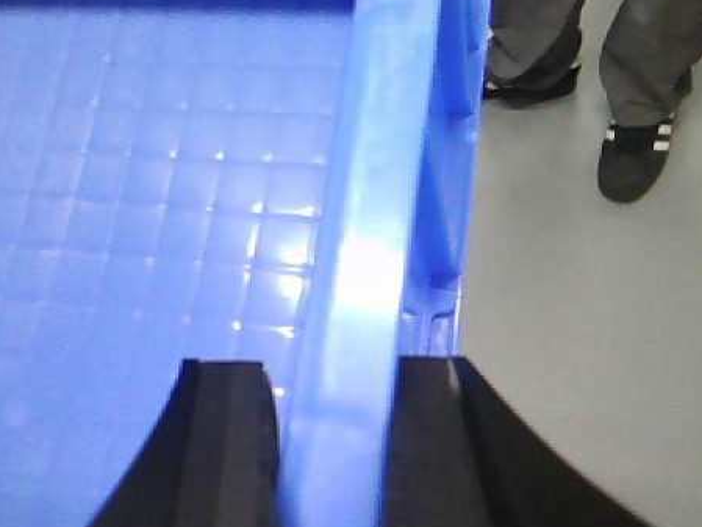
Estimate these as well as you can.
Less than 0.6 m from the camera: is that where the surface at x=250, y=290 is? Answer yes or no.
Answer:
Yes.
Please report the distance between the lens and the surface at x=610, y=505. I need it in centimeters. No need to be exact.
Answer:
8 cm.
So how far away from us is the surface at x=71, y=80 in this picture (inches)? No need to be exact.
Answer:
13 in.
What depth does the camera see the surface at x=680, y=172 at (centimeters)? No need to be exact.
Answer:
141 cm.
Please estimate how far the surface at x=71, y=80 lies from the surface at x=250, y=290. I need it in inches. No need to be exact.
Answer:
5 in or so.
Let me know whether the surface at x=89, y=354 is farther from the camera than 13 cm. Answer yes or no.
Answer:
Yes.
